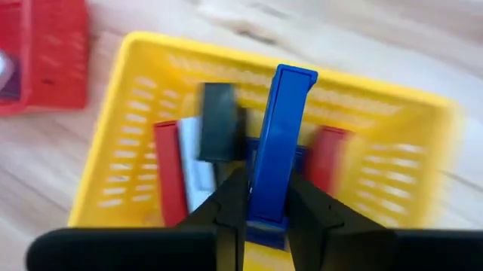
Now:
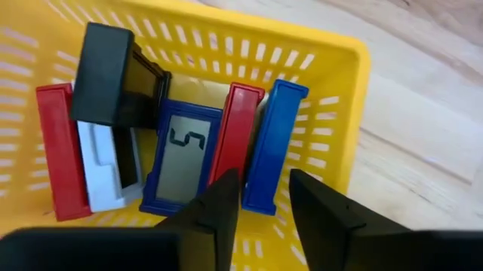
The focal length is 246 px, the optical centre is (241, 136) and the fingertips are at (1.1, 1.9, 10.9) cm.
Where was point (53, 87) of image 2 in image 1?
[166, 124]
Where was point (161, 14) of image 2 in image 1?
[262, 69]
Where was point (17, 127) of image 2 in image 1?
[134, 151]
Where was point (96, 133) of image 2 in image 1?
[199, 166]
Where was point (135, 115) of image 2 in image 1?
[231, 151]
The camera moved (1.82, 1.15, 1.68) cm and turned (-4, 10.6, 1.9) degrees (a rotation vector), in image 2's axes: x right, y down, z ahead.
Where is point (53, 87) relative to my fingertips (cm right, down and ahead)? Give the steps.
In image 1: (166, 124)
Lens distortion: small
Without the rotation = (166, 124) rotated by (4, -10.6, -1.9) degrees = (111, 109)
Shift in x = 111 − 53 = 58 px
Pixels from centre = 111 − 241 = -130 px
Depth = (focal length × move right − pixels from centre × move ahead) / shift = (246 × 1.82 − (-130) × 1.68) / 58 = (447.72 − (-218.4)) / 58 = 666.12 / 58 = 11.5 cm
Right of the camera = (x − centre x) × depth / focal length = (53 − 241) × 11.5 / 246 = -8.8 cm
Down from the camera = (y − centre y) × depth / focal length = (87 − 136) × 11.5 / 246 = -2.3 cm
Offset = (right, down, depth) − fingertips = (-8.8, -2.3, 11.5) − (1.1, 1.9, 10.9) = (-9.9, -4.2, 0.6) cm
Would closing now pinch that exact spot? no
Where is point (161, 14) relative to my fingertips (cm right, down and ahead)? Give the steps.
In image 1: (262, 69)
Lens distortion: small
Without the rotation = (262, 69) rotated by (4, -10.6, -1.9) degrees = (214, 50)
Shift in x = 214 − 161 = 53 px
Pixels from centre = 214 − 241 = -27 px
Depth = (focal length × move right − pixels from centre × move ahead) / shift = (246 × 1.82 − (-27) × 1.68) / 53 = (447.72 − (-45.36)) / 53 = 493.08 / 53 = 9.3 cm
Right of the camera = (x − centre x) × depth / focal length = (161 − 241) × 9.3 / 246 = -3.0 cm
Down from the camera = (y − centre y) × depth / focal length = (14 − 136) × 9.3 / 246 = -4.6 cm
Offset = (right, down, depth) − fingertips = (-3.0, -4.6, 9.3) − (1.1, 1.9, 10.9) = (-4.1, -6.5, -1.6) cm
Would closing now pinch that exact spot? no
